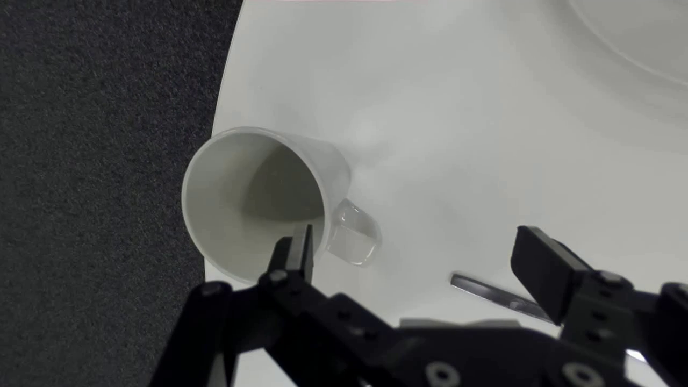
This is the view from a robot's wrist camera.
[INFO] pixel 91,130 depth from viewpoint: 124.8 cm
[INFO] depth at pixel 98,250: 135.8 cm
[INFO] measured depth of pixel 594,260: 26.2 cm
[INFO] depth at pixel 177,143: 117.5 cm
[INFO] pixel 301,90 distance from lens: 28.9 cm
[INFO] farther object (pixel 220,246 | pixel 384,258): pixel 384,258
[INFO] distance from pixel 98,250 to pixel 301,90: 140.1 cm
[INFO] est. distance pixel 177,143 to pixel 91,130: 33.8 cm
